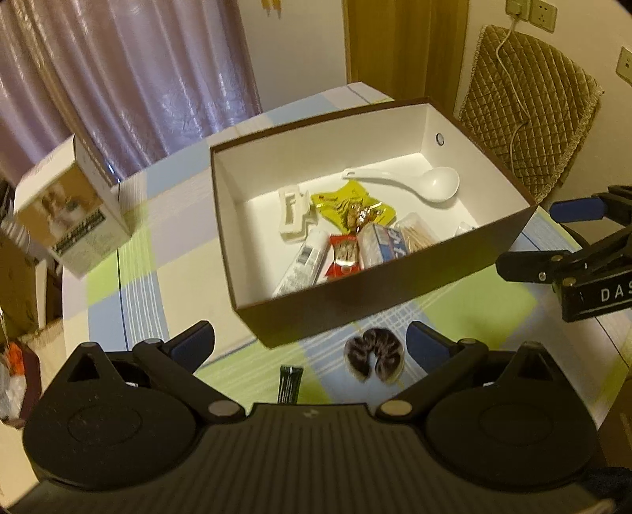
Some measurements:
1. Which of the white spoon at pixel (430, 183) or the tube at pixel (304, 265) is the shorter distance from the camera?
tube
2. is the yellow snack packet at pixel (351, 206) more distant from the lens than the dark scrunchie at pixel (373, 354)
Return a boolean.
true
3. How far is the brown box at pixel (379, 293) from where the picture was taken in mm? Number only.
286
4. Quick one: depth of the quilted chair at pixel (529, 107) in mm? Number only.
601
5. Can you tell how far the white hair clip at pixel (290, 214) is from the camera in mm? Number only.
404
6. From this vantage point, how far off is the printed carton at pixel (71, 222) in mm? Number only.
337
